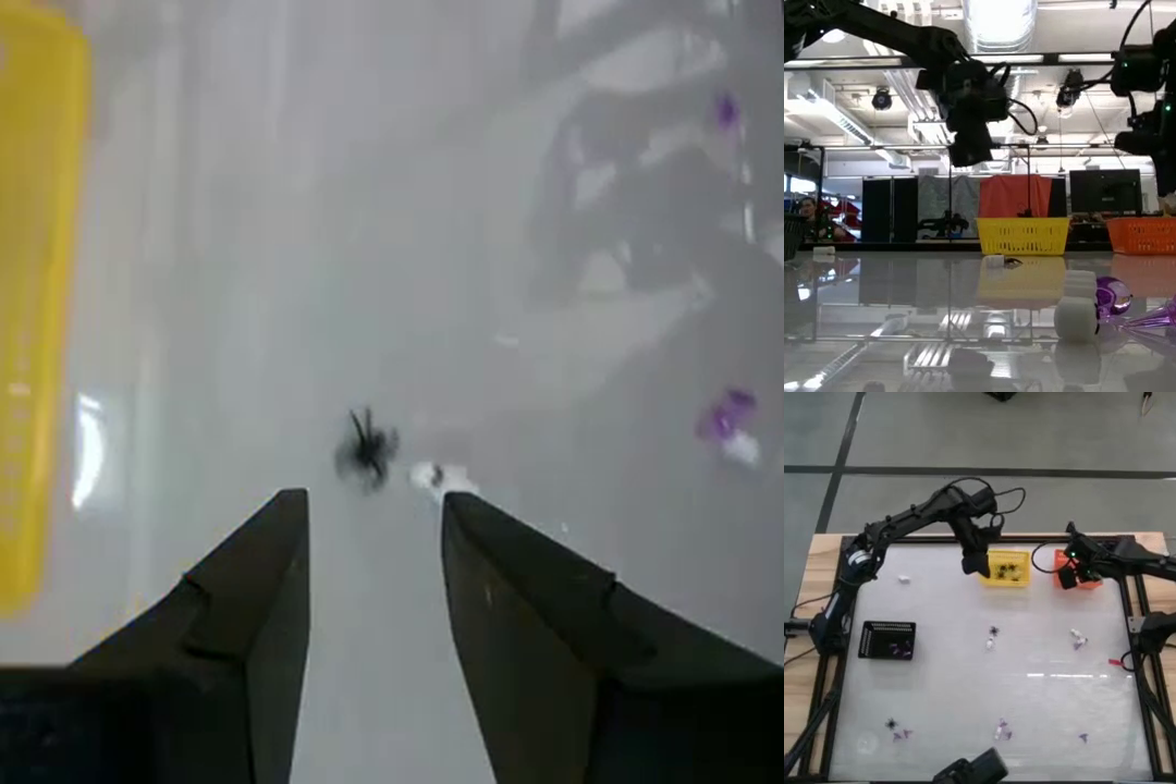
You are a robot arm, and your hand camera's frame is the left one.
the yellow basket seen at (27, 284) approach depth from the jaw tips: 4 in
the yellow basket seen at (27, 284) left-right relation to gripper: left
